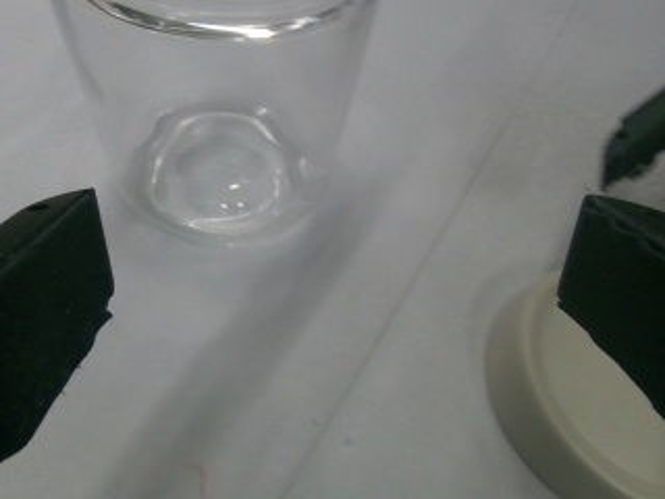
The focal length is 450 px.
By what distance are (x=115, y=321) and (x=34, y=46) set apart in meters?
0.149

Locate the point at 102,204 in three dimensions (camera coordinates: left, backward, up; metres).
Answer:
(0.087, -0.166, 0.017)

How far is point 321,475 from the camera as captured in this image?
0.434ft

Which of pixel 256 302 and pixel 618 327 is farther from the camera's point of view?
pixel 256 302

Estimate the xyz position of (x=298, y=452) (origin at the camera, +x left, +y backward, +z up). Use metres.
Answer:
(0.010, -0.134, -0.061)

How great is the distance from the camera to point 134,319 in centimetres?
14.6

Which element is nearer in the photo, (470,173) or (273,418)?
(273,418)

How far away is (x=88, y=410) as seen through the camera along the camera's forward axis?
0.129 metres

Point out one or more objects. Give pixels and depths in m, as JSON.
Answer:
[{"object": "jar", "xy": [223, 115], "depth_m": 0.201}]

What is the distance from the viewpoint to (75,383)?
133mm

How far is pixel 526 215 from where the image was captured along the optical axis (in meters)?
0.203

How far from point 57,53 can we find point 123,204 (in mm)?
97

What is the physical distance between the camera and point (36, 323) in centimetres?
6.5

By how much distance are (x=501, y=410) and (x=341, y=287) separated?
0.220ft

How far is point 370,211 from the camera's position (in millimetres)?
188

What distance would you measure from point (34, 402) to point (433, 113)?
210mm

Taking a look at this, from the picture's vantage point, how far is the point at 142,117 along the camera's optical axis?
19.2 cm

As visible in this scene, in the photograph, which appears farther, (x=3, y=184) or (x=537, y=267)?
(x=537, y=267)
